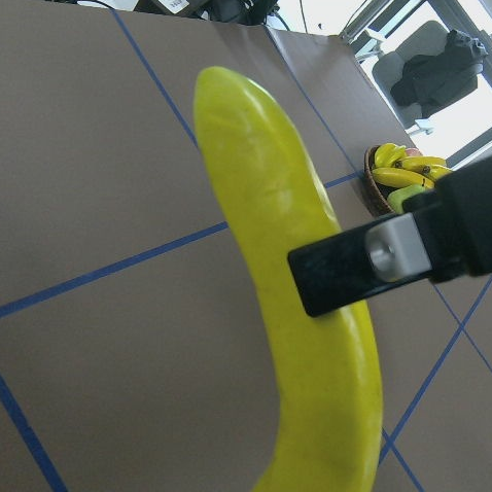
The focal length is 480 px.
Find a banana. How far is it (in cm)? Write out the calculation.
Pixel: (391, 177)
Edges: (374, 178), (425, 178)
Apparent size = 425 - 374 = 51 px
Actual size ~ 11.1 cm
Depth = focal length * actual size / apparent size = 480 * 11.1 / 51 = 104.5 cm
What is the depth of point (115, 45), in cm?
72.4
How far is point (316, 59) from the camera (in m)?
1.20
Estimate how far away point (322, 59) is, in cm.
122.5
